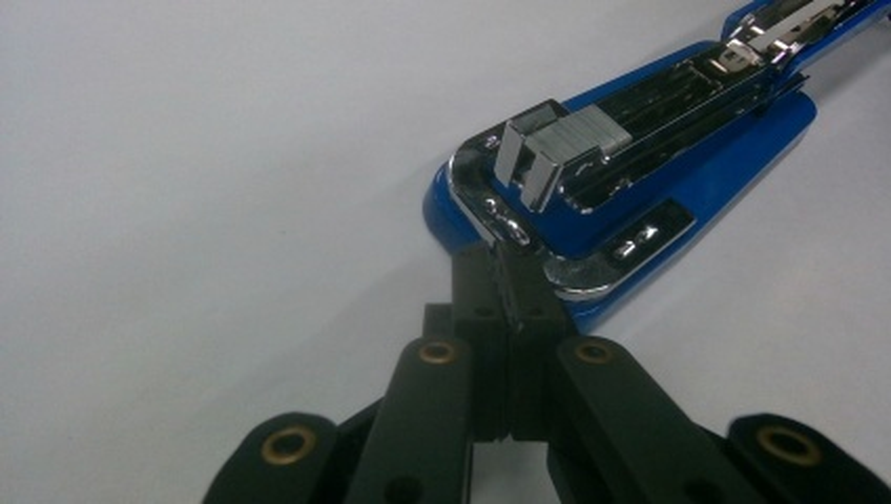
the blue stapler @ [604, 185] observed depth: 4.1 inches
